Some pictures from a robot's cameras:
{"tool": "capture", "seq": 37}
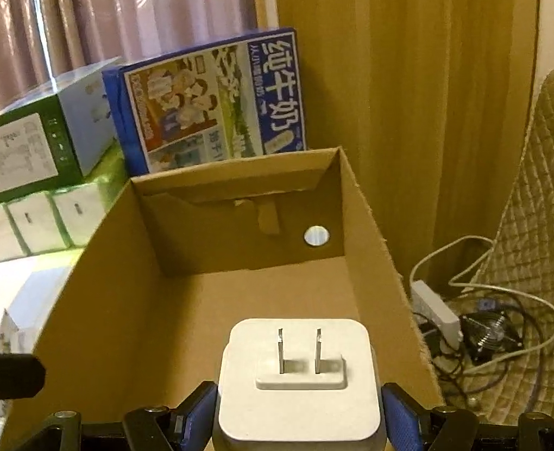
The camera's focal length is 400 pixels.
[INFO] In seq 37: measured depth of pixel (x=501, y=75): 67.9 centimeters.
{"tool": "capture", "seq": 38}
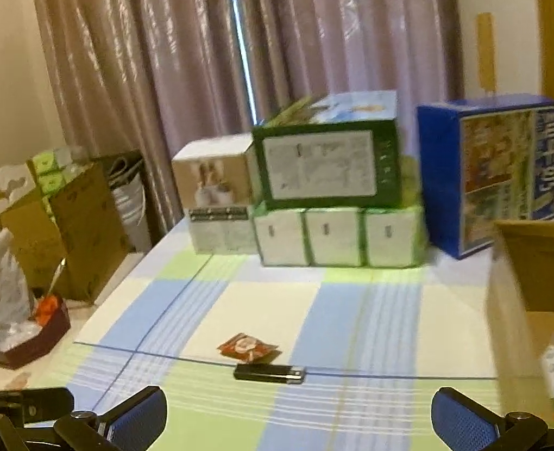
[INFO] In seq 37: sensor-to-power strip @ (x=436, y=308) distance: 68.4 centimeters.
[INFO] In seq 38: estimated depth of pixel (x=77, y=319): 112.1 centimeters.
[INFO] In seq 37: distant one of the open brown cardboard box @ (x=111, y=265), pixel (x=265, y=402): The open brown cardboard box @ (x=111, y=265).
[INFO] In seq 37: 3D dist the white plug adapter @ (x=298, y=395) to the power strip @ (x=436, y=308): 64.3 centimeters.
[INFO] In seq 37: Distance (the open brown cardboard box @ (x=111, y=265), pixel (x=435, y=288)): 77.2 centimeters.
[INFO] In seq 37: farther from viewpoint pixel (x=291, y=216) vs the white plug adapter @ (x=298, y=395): Pixel (x=291, y=216).
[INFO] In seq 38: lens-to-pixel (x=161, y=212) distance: 183.7 centimeters.
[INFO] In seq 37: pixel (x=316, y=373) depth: 11.9 centimeters.
